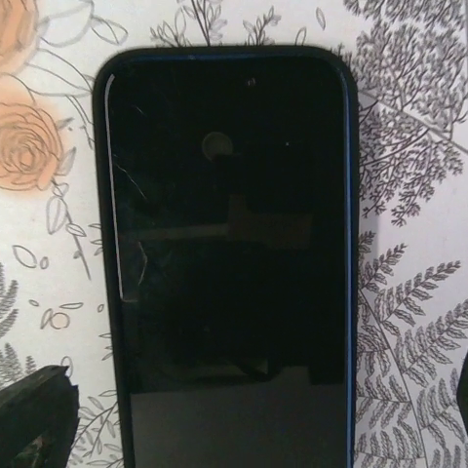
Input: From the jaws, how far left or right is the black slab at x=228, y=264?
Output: Around 15 mm to the left.
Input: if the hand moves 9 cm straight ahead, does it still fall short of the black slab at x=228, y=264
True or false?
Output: false
